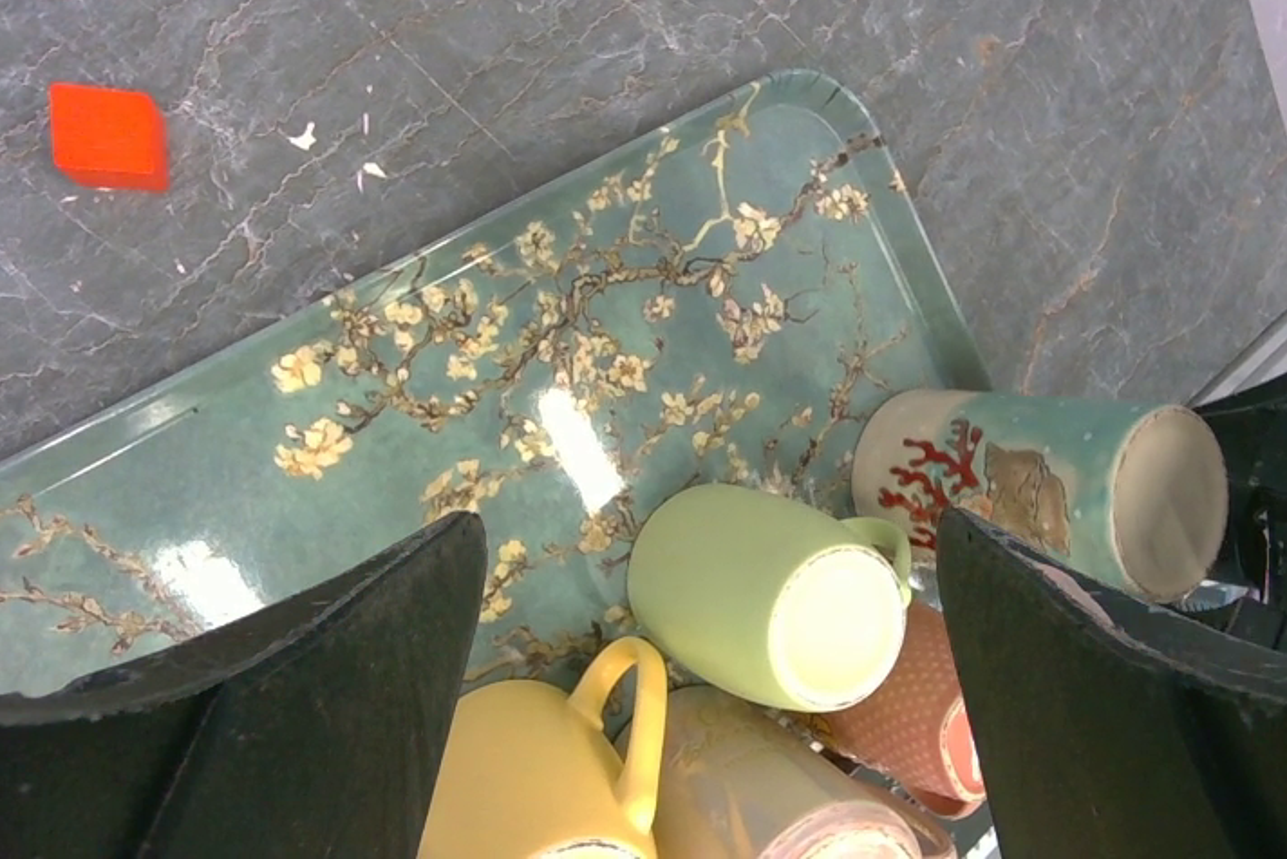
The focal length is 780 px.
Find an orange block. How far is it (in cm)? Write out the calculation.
Location: (105, 122)
Opposite edges: (108, 89), (108, 187)
Span in pixels = 187 − 89 = 98 px
Real span ≈ 3.0 cm
Depth = focal length × real span ÷ span in pixels = 780 × 3.0 ÷ 98 = 23.9 cm
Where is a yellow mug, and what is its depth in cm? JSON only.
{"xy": [543, 794], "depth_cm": 24.4}
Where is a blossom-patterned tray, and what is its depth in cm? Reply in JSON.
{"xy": [655, 335], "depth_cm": 34.3}
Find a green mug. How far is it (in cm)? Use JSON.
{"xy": [770, 595], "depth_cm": 25.6}
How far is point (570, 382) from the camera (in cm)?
32.7
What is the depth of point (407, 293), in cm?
29.7
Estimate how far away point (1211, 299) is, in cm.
53.2
